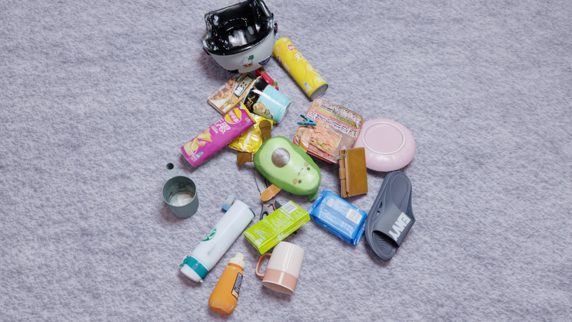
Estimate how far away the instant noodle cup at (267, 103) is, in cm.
120.7
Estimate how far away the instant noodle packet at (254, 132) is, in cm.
117.5
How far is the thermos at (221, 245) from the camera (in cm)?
103.0
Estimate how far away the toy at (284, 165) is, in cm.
110.5
